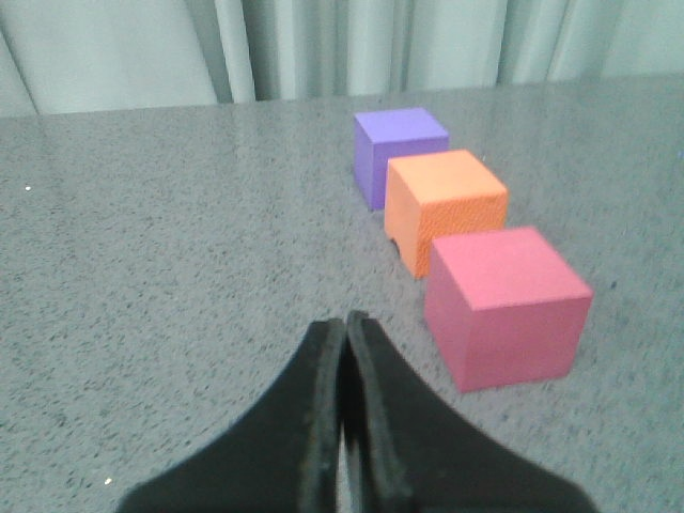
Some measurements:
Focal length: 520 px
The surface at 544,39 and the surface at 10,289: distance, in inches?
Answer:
Somewhere around 24.6 inches.
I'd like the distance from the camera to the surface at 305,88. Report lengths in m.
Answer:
Around 0.650 metres.
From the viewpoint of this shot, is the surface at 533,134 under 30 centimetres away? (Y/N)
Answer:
N
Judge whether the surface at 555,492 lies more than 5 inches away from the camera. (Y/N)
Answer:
N
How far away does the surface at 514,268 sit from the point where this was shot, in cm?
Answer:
About 26.1 centimetres from the camera.
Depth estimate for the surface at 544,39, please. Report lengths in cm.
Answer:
The camera is 65.5 centimetres from the surface at 544,39.
